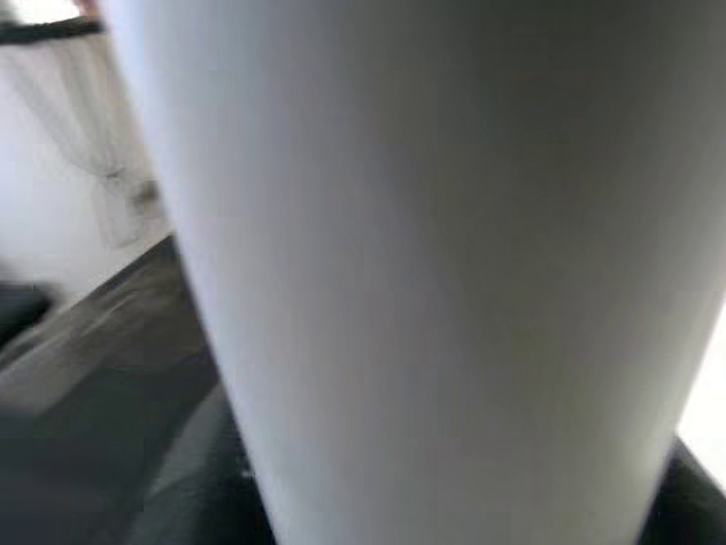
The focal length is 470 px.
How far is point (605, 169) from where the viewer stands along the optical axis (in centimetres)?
4.1

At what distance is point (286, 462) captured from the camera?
0.063 meters

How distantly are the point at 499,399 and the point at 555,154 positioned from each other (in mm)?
26

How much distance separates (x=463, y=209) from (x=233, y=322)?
1.21 inches

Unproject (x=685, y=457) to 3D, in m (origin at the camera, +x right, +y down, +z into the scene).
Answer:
(0.045, 0.026, 0.065)

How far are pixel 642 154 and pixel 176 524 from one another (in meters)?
0.066

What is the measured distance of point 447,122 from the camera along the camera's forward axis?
3.9 cm

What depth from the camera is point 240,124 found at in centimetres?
4.3

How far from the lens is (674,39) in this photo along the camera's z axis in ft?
0.121

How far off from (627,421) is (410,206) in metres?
0.039

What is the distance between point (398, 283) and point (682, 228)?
0.095 feet

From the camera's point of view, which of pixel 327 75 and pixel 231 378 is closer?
pixel 327 75

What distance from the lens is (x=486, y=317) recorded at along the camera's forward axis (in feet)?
0.153

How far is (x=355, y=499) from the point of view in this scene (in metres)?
0.062

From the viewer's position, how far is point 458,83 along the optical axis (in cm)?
3.8

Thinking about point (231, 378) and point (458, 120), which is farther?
point (231, 378)

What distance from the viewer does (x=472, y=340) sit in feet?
0.157

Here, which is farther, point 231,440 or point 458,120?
point 231,440

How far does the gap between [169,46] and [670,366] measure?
0.210 feet

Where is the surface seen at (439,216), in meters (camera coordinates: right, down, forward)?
(0.007, -0.005, 0.043)

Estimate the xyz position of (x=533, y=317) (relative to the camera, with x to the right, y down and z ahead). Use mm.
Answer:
(17, 5, 46)
